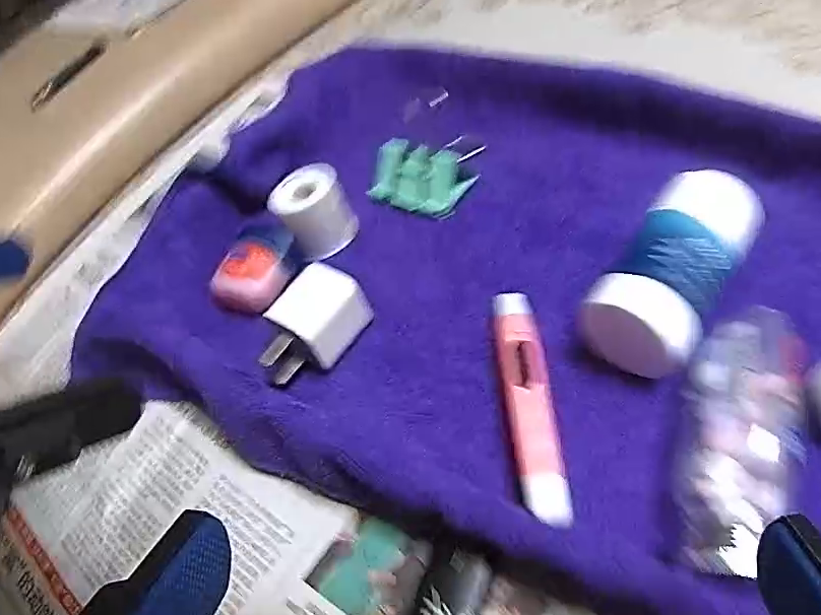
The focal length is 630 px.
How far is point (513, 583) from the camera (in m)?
0.184
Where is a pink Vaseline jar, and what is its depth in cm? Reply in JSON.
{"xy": [247, 272], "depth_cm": 25.2}
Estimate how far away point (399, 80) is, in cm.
32.0
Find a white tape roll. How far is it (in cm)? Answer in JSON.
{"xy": [309, 209], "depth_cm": 25.4}
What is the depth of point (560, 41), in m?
0.369
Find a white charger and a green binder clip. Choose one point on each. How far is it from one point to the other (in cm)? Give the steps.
White charger: at (319, 311), depth ≈ 22.3 cm
Green binder clip: at (421, 176), depth ≈ 27.6 cm
Difference across the image ≈ 7.1 cm
Depth difference = 27.6 - 22.3 = 5.3 cm
Straight-line distance = sqrt(difference across the image^2 + depth difference^2) = sqrt(7.1^2 + 5.3^2) = 8.9 cm
